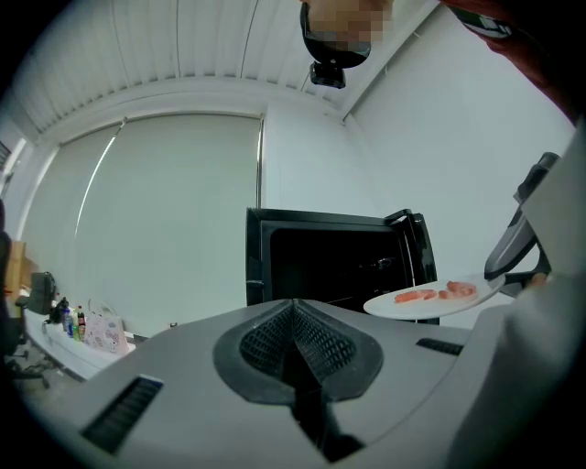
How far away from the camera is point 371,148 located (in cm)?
131.3

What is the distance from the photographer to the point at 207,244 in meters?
0.850

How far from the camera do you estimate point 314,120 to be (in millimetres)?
1309

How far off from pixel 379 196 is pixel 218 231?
4.837 ft

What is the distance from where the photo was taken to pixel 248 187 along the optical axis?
1039 millimetres

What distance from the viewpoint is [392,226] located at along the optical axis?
326 mm

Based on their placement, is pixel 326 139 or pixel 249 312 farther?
pixel 326 139

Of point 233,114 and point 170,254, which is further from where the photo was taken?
point 233,114

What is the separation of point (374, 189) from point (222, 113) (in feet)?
6.038

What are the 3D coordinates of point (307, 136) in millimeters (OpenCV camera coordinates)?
(144, -949, 1188)

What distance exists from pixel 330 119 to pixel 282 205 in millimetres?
1451

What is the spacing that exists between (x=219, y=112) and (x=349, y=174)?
1.553 meters

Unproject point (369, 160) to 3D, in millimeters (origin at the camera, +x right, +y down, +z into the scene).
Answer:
(853, -801, 1316)

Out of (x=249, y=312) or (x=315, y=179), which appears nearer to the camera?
(x=249, y=312)

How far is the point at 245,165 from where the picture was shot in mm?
1080

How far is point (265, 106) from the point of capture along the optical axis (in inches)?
47.41

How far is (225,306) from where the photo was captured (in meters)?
0.795

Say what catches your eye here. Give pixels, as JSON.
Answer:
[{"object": "fridge", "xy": [330, 256]}, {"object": "plate", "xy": [428, 299]}]
